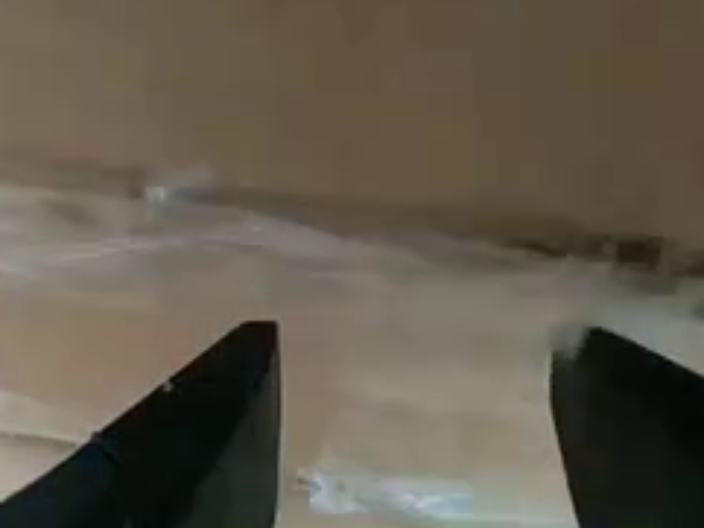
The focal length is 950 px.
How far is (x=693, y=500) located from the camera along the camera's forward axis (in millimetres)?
75

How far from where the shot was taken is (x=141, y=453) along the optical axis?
72 millimetres

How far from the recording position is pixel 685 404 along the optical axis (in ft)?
0.272

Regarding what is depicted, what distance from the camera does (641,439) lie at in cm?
8.4

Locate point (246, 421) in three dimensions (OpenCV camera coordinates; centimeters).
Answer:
(-0.9, 1.3, 8.2)

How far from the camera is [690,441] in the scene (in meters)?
0.077

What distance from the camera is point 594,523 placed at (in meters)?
0.096

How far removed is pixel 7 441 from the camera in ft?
0.619

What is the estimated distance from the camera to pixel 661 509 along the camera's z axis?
8.1cm

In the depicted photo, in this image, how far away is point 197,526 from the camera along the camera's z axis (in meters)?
0.067
